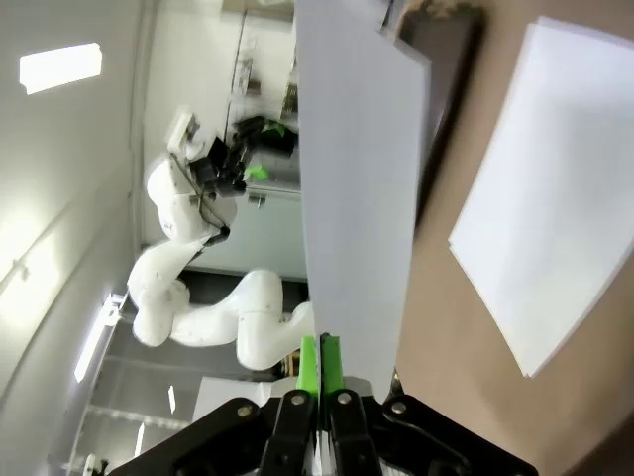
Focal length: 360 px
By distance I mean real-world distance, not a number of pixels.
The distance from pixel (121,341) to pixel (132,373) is 426 millimeters.
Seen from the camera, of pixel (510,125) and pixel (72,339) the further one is pixel (72,339).
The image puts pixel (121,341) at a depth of 3470 millimeters.
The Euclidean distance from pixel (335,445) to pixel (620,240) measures 263 millimeters.
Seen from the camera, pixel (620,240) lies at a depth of 203 millimeters.
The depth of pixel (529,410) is 271 millimeters.
